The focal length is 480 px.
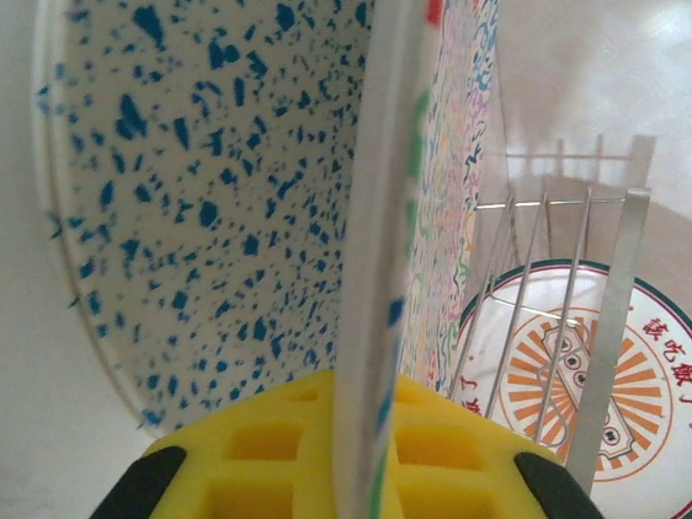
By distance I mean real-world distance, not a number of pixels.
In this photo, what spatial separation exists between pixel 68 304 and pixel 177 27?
0.059m

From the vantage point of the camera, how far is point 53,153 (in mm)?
83

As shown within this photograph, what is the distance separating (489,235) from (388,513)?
0.369 meters

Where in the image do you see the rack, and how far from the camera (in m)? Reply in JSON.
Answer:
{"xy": [544, 289], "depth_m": 0.343}

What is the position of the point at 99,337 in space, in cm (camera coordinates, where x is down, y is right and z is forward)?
(1.6, -4.9, 9.6)

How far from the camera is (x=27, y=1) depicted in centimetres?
8.6

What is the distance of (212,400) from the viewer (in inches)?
5.00

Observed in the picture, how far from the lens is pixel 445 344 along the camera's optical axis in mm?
231

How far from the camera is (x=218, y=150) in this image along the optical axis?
0.369 feet

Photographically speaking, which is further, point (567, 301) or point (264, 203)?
point (567, 301)

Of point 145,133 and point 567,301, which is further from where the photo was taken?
point 567,301

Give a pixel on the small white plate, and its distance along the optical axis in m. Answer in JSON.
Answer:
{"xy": [645, 412], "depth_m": 0.316}

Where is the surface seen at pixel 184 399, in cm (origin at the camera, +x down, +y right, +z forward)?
(3.4, -4.0, 11.8)

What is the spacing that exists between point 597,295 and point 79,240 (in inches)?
13.43

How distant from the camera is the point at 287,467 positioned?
2.40 inches

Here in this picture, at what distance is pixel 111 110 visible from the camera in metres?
0.088

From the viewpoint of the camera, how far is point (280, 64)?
125 mm

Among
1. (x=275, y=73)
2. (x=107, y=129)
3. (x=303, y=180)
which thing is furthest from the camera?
(x=303, y=180)

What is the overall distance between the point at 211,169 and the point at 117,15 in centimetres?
3.7
